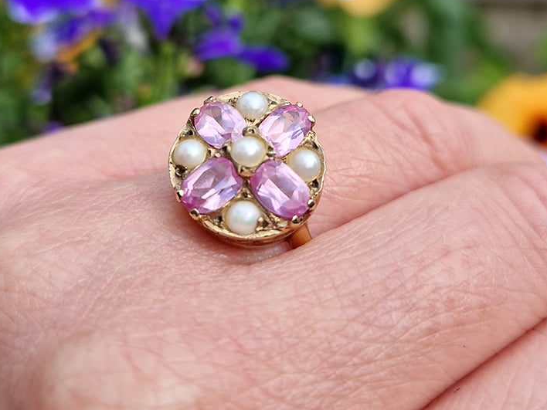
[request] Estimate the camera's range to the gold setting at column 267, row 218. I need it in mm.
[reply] About 116 mm
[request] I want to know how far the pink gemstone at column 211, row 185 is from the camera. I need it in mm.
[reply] About 117 mm
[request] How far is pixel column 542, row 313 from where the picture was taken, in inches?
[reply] About 4.8 in
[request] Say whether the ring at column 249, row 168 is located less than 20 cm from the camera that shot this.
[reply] Yes
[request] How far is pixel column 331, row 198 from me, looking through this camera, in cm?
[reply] About 12.5 cm
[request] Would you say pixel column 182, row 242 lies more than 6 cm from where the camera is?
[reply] Yes
